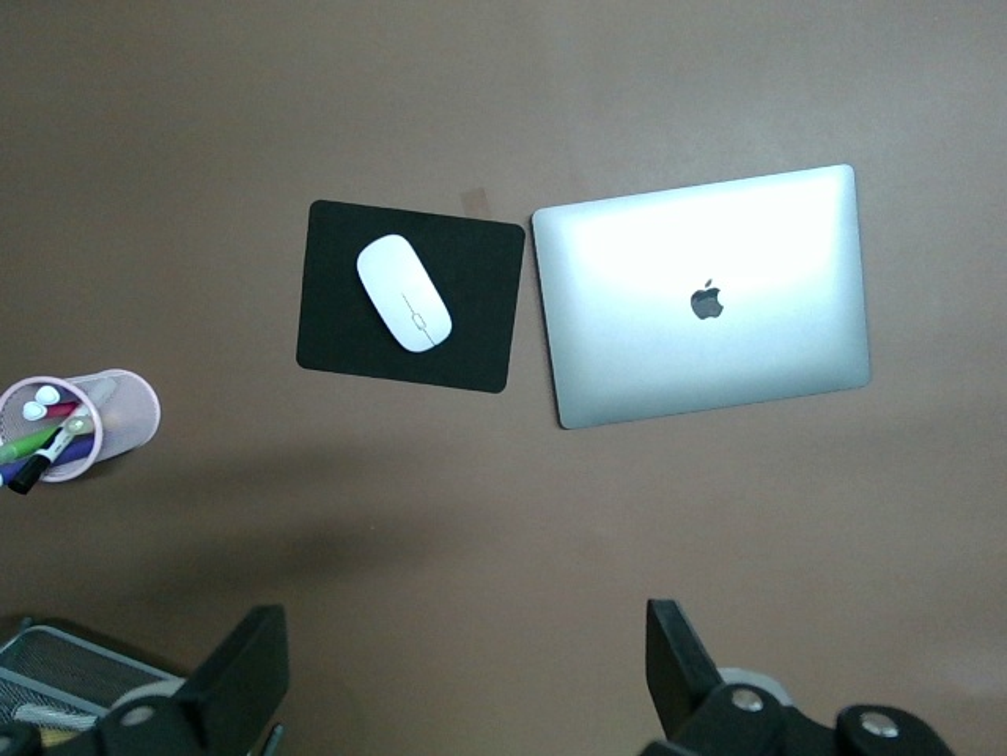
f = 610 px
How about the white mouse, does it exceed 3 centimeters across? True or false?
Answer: True
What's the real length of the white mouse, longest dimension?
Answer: 11 centimeters
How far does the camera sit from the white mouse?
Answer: 56 centimeters
